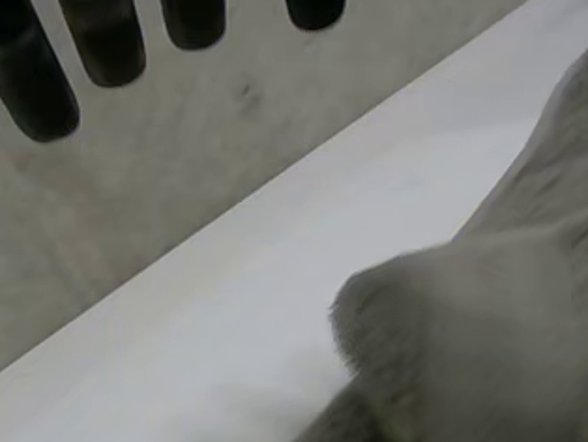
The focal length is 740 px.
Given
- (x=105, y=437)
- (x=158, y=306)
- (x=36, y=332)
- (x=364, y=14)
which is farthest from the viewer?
(x=364, y=14)

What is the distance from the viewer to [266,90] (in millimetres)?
675

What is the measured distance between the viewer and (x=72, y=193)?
58.1 cm

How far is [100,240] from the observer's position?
1.940 feet

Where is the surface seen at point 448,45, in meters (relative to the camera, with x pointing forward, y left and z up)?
(0.790, -0.164, 0.183)

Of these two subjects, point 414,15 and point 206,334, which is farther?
point 414,15

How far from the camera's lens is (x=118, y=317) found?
503 millimetres

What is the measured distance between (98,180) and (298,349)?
345mm

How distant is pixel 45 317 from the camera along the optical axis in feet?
1.86

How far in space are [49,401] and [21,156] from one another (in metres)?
0.23

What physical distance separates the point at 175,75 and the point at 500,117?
0.958 feet

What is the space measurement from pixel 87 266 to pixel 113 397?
0.25m

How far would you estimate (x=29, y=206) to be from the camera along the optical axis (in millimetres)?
564

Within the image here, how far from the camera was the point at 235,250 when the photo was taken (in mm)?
497

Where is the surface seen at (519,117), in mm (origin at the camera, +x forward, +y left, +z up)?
(429, -131, 60)

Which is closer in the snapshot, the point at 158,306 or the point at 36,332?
the point at 158,306

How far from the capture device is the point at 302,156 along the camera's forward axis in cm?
69.2

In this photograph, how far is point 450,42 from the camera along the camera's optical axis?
792 mm

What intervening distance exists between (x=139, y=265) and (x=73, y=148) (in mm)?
103

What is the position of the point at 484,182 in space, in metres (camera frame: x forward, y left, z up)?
(0.359, -0.093, 0.018)

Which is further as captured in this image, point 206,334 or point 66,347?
point 66,347

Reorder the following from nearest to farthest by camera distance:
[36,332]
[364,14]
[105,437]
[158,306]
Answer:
[105,437] → [158,306] → [36,332] → [364,14]

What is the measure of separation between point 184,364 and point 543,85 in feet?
0.93
